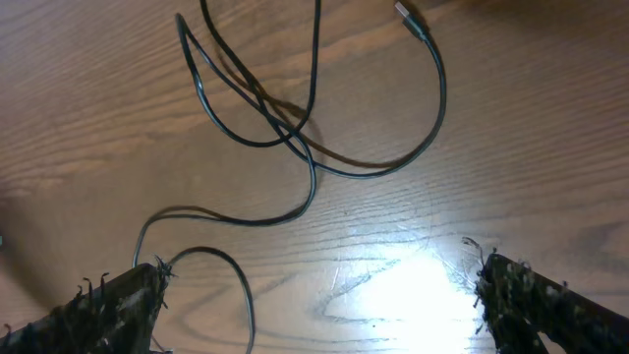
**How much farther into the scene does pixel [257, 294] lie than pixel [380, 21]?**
Roughly 8.9 cm

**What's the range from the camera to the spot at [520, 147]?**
Roughly 24.1 cm

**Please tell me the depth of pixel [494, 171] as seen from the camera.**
Roughly 25.0 cm

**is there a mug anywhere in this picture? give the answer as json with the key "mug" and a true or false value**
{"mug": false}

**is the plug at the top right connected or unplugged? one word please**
unplugged

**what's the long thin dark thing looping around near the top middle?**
it's a black cable with a metal-tipped plug on its end.

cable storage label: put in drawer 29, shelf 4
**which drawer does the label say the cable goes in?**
it goes in drawer 29.

